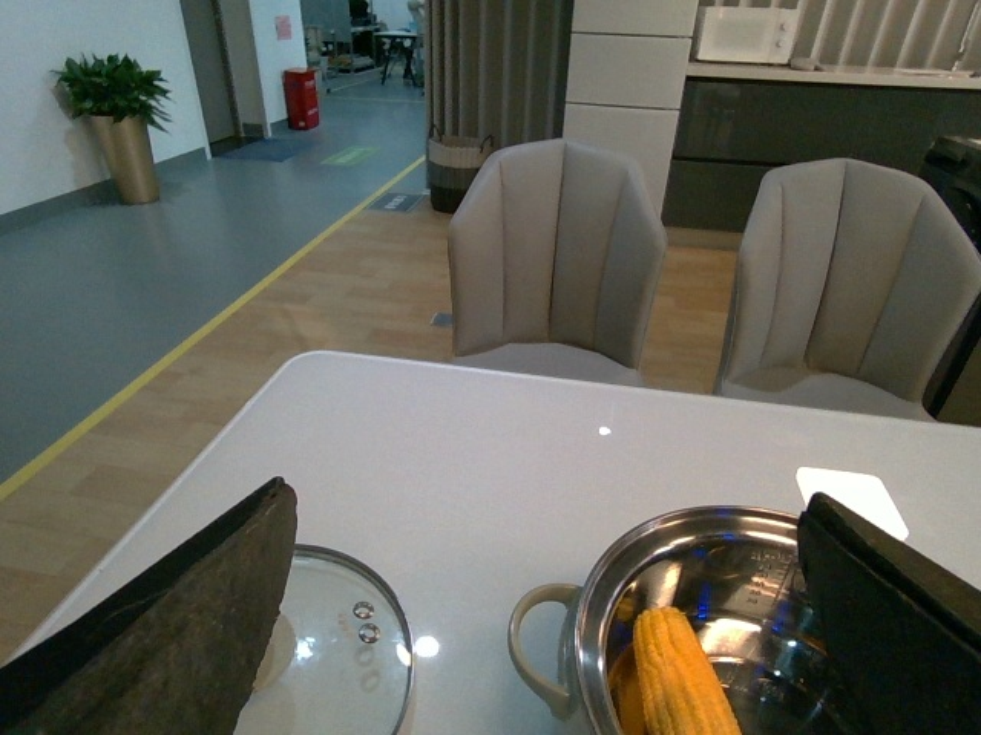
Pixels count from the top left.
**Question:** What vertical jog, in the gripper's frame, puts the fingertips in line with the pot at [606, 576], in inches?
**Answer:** Down: 8.6 in

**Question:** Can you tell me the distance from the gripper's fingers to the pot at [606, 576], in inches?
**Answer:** 11.4 in

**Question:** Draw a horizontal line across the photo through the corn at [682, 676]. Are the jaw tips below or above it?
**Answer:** Above

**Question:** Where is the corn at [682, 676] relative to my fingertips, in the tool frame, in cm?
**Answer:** Right: 9.8 cm, down: 24.1 cm, forward: 13.0 cm

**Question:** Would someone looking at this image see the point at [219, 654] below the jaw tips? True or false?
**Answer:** True

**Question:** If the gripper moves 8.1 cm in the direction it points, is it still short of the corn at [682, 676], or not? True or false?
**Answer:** True

